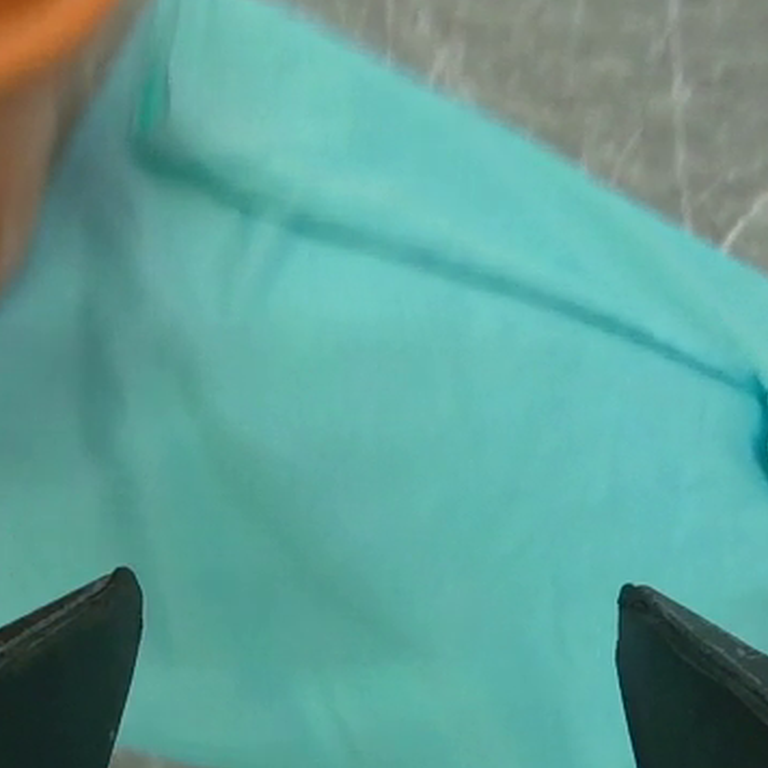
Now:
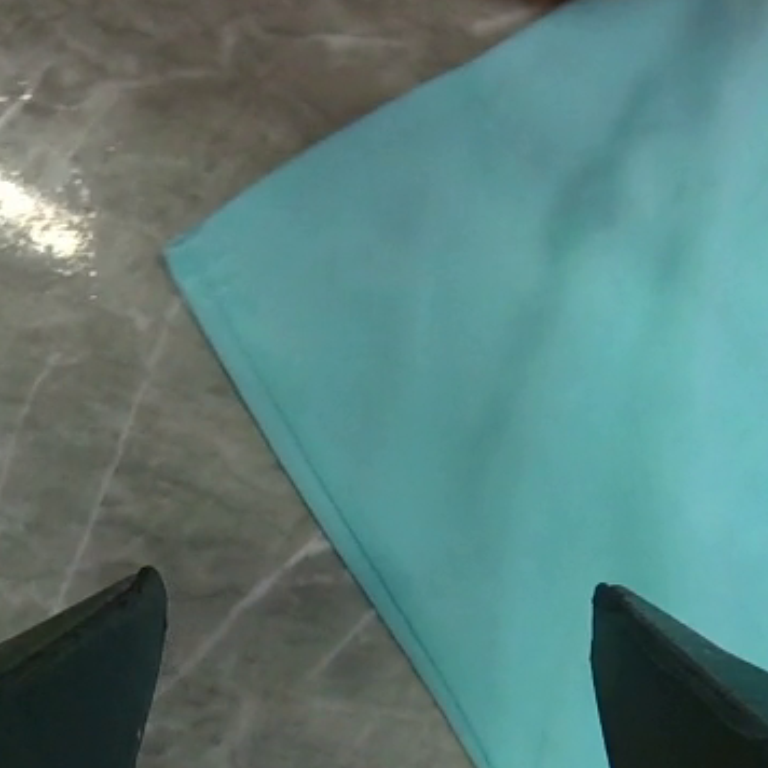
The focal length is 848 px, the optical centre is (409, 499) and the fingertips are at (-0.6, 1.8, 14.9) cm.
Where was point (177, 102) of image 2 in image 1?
out of view
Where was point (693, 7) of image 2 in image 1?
[81, 236]
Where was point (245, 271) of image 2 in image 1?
out of view
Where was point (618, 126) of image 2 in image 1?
[85, 341]
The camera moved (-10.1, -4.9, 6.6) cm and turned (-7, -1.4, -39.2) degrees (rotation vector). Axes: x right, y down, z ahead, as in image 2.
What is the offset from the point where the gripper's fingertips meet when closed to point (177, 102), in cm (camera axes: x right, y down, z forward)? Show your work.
Match in image 1: out of view, so can't triangulate
Depth by eye ~ 20.0 cm
Right of the camera = (x - centre x) * depth / focal length = (177 - 409) * 20.0 / 848 = -5.5 cm
Down from the camera = (y - centre y) * depth / focal length = (102 - 499) * 20.0 / 848 = -9.4 cm
Offset = (right, down, depth) - fingertips = (-5.5, -9.4, 20.0) - (-0.6, 1.8, 14.9) = (-4.9, -11.2, 5.1) cm
Would closing now pinch that exact spot? no
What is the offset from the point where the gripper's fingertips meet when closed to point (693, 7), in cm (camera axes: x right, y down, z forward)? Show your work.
Match in image 1: (81, 236)
Lens distortion: small
Corrected for the turn = (81, 236) rotated by (7, 1.4, 39.2) degrees = (371, -26)
Shift in x = 371 - 693 = -322 px
Pixels from centre = 371 - 409 = -38 px
Depth = (focal length * move right - pixels from centre * move ahead) / shift = (848 * (-10.1) - (-38) * 6.6) / (-322) = (-8564.8 - (-250.8)) / (-322) = -8314 / (-322) = 25.8 cm
Right of the camera ~ 8.8 cm
Down from the camera ~ -15.2 cm
Offset = (right, down, depth) - fingertips = (8.8, -15.2, 25.8) - (-0.6, 1.8, 14.9) = (9.4, -17.0, 10.9) cm
Would closing now pinch that exact spot? no
